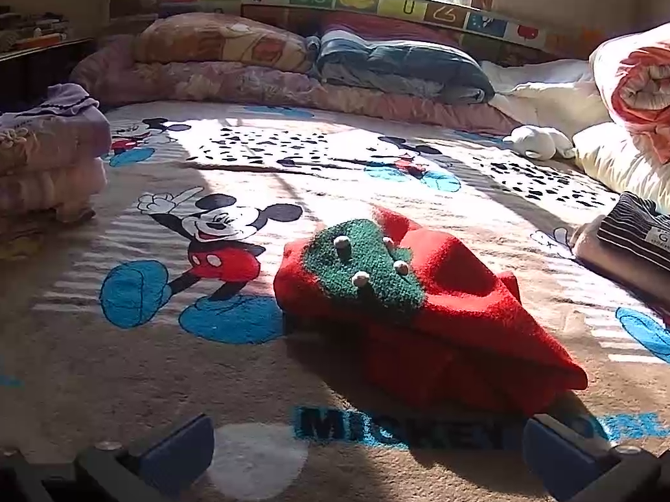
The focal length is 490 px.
I'd like to know the width of the knitted red garment at (448, 329).
5.3 inches.
What size is the knitted red garment at (448, 329) along its longest edge?
10.0 inches.
I want to know how far the patterned bed blanket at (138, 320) is from the camera.
16.0 inches.
